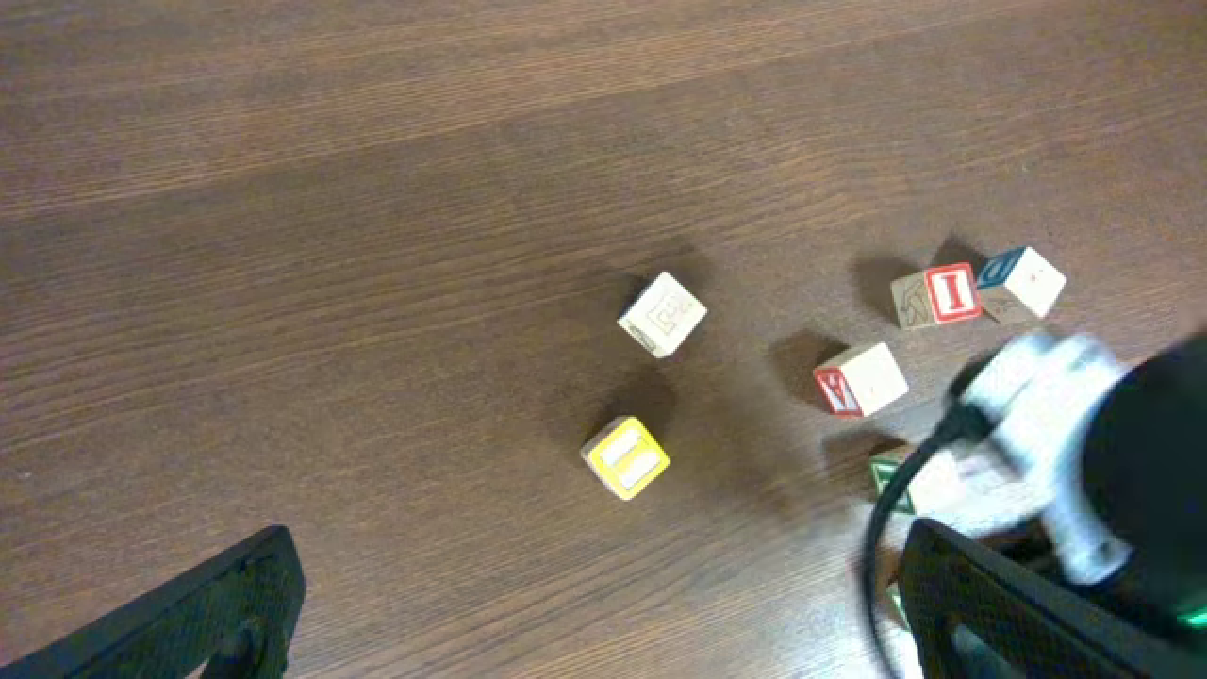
If the arm slides the yellow-bordered block located at (627,459) to the right in the image, does that move it toward or away from the red-bordered block located at (949,280)?
a: away from b: toward

b

If you cut out the yellow-bordered block located at (627,459) and the red-bordered block located at (949,280) and pasted them in a row keeping their left-to-right order, which would be leftmost, the yellow-bordered block located at (627,459) or the red-bordered block located at (949,280)?
a: the red-bordered block b: the yellow-bordered block

b

